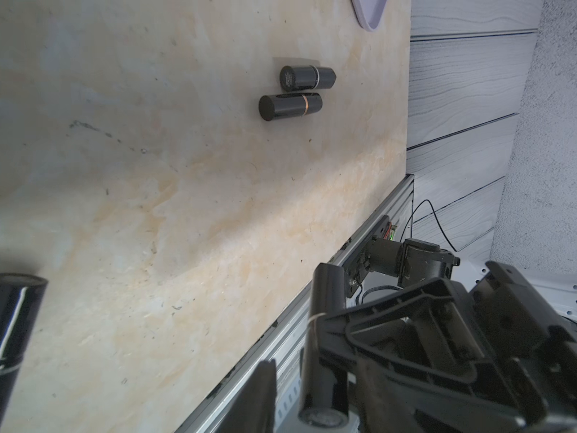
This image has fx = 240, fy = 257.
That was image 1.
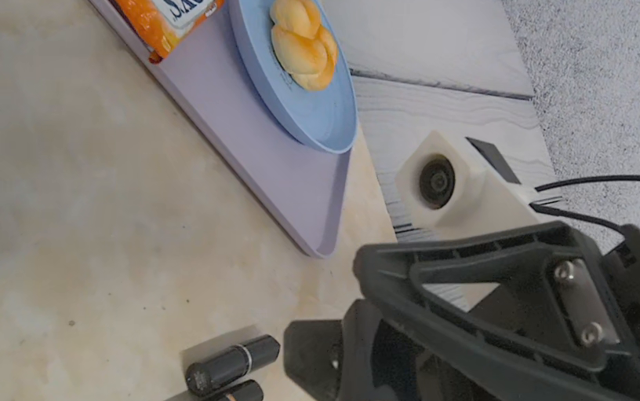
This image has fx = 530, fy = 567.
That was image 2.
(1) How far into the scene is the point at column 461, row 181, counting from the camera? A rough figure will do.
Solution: 8 inches or so.
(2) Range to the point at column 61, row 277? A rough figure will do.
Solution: 11 inches from the camera.
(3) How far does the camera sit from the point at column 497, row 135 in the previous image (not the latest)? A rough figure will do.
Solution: Depth: 23 inches.
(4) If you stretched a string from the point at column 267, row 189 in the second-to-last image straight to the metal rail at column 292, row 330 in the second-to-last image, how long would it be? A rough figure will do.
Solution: Around 7 inches, point to point.
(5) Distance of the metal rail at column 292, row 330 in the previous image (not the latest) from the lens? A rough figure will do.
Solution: Looks like 12 inches.
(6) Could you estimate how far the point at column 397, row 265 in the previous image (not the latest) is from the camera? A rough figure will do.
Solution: The camera is 16 inches from the point at column 397, row 265 in the previous image (not the latest).
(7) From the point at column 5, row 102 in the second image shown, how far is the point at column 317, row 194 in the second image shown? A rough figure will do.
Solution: 12 inches or so.
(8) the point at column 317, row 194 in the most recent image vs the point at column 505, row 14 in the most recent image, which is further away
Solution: My answer is the point at column 505, row 14 in the most recent image.
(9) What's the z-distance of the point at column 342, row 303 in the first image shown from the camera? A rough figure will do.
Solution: About 5 inches from the camera.
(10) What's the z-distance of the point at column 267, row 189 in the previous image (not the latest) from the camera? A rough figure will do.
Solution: Its depth is about 10 inches.
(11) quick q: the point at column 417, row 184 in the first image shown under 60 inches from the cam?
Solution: yes
